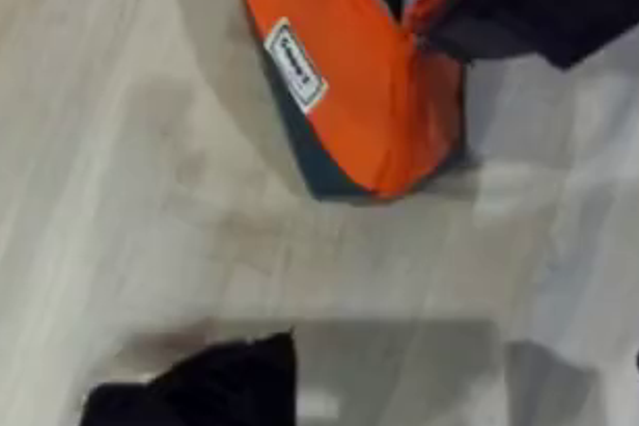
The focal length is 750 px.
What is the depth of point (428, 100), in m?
0.298
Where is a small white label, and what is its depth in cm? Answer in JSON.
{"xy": [308, 84], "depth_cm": 31.7}
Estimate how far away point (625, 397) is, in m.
0.352
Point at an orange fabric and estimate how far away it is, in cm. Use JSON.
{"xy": [384, 117], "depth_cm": 29.3}
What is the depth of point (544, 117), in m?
0.370
